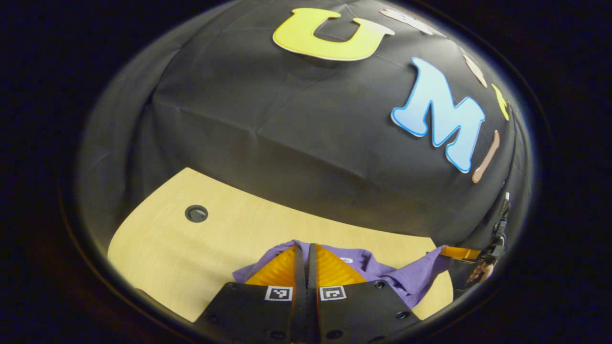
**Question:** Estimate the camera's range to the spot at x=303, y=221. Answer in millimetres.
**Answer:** Looks like 395 mm.

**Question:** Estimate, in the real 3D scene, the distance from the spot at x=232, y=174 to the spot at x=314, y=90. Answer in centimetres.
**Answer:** Best guess: 33.6 cm.

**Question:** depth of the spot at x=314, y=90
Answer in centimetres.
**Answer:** Roughly 30.4 cm.

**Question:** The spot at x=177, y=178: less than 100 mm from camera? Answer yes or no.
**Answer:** No

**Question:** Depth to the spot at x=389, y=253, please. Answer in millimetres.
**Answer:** Approximately 380 mm.

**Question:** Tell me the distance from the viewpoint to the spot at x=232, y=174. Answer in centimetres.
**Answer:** The depth is 40.5 cm.

